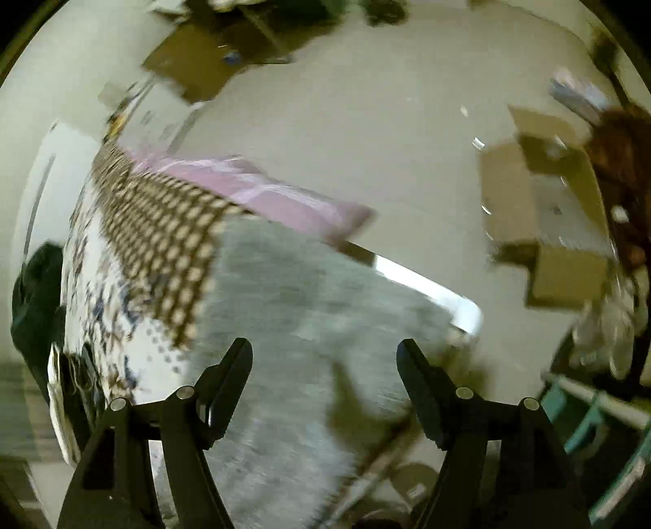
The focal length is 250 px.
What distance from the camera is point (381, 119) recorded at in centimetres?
80.3

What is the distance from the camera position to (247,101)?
3.590 ft

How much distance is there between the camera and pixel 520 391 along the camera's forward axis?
0.529 metres

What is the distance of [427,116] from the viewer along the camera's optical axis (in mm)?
739

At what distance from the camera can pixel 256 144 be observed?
3.316 feet

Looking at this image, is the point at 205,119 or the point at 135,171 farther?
the point at 205,119

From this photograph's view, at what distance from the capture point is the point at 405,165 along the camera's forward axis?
751mm

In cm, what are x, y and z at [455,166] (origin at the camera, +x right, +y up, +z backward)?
(43.4, 37.2, -68.7)

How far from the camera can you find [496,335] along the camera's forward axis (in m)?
0.595

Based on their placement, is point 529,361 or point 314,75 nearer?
point 529,361

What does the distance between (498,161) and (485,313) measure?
1.456 ft

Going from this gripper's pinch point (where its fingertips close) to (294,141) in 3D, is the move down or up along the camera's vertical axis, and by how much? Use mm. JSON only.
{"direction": "up", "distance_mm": 615}

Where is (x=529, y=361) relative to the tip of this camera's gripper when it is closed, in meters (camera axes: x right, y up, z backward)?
(0.627, -0.223, -0.408)

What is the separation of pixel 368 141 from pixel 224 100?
1.078 metres

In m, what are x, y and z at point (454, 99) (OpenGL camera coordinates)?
(0.520, 0.716, -0.702)

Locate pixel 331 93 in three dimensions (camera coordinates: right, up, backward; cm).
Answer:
(2.6, 84.2, -90.5)

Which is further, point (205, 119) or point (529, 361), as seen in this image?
point (205, 119)

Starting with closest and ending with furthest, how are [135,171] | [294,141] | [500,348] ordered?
[135,171] < [500,348] < [294,141]

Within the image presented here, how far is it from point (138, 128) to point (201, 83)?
0.511 m

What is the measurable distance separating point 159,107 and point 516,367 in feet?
7.082

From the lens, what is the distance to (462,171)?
676 mm

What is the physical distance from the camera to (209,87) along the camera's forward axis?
46.04 inches

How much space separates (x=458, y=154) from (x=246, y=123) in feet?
3.348

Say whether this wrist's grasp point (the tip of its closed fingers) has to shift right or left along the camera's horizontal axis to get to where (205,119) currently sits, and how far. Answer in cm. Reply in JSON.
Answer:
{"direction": "left", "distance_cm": 77.4}

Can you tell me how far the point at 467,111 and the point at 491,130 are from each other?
0.124 meters

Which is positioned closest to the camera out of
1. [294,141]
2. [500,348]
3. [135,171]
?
[135,171]

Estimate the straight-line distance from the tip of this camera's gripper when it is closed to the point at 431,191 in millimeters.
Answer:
744
